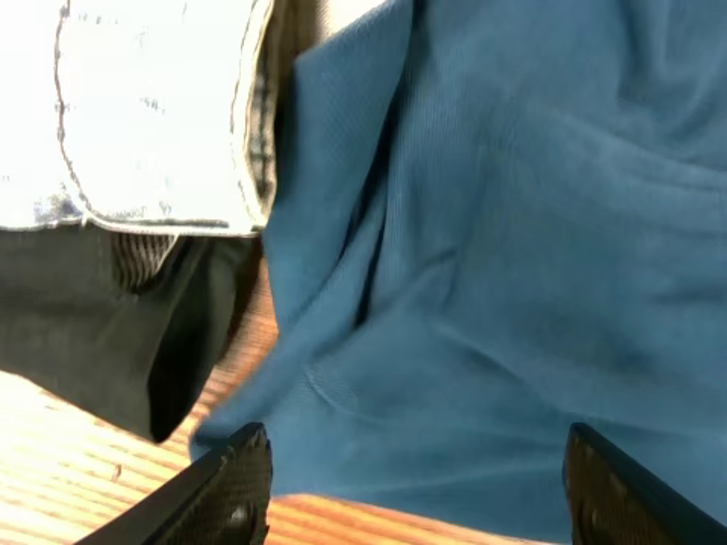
- Would you need to add to the blue shirt at x=588, y=244's x-coordinate to reach the centre's x?
- no
- Is it true that the part of the blue shirt at x=588, y=244 is anywhere but the left half of the image?
- yes
